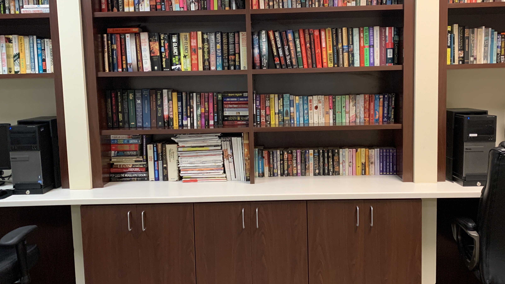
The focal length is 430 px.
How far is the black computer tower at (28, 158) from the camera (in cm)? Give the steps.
Endpoints: (28, 124), (34, 194)
Real size ≈ 39.2 cm
Size in pixels = √((34 - 28)² + (194 - 124)²) = 70 px
Depth = focal length · real size / size in pixels = 430 · 39.2 / 70 = 240.8 cm
